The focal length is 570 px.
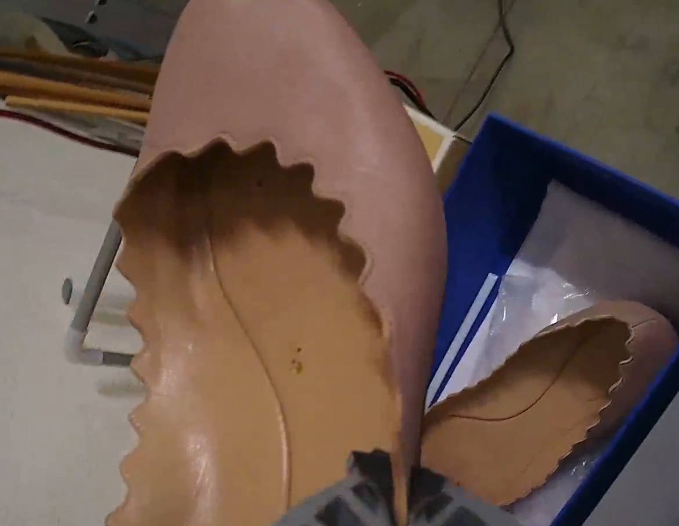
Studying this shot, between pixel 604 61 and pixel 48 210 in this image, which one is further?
pixel 604 61

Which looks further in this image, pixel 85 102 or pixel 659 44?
pixel 85 102

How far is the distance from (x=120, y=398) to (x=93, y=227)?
1.513ft

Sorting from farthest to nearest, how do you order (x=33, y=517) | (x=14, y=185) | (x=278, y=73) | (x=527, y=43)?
(x=527, y=43)
(x=14, y=185)
(x=33, y=517)
(x=278, y=73)

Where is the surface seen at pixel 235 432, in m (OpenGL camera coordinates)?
(-0.027, -0.042, -0.140)

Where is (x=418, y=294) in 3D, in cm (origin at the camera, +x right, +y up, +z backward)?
(1.7, -0.6, -11.8)

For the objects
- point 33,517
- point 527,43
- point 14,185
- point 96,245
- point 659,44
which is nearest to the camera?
point 33,517

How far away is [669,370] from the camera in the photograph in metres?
0.228

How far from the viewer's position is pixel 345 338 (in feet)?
0.422

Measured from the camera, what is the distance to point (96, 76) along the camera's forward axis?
1.801 m

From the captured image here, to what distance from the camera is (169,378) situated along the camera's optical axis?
0.484 ft

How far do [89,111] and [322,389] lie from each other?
1.626 m

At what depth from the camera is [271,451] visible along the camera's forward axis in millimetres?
136

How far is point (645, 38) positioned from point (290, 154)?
57.61 inches

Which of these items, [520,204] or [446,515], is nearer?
[446,515]

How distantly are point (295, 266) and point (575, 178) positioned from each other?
0.835ft

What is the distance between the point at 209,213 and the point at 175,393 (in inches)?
1.92

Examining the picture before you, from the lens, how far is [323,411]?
13.1cm

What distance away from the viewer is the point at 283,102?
0.432 feet

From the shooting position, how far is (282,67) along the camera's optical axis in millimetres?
134

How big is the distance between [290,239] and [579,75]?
1.479 meters

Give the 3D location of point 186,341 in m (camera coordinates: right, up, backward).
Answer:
(-0.041, -0.020, -0.150)

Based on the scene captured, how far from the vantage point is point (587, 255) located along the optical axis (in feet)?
1.122
